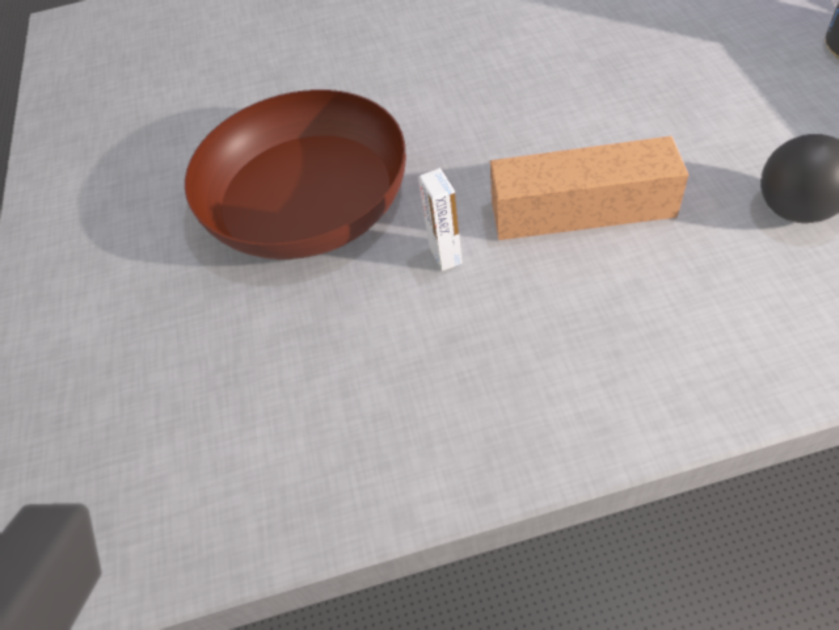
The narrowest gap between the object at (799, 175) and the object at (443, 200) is 5.9 inches.
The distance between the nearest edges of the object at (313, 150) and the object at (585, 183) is 1.8 inches.
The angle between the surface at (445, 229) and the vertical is 0°.
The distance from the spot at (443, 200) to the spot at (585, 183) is 2.9 inches.
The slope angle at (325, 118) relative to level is 57°.
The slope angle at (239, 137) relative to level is 65°.
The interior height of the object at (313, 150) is 1.0 inches.
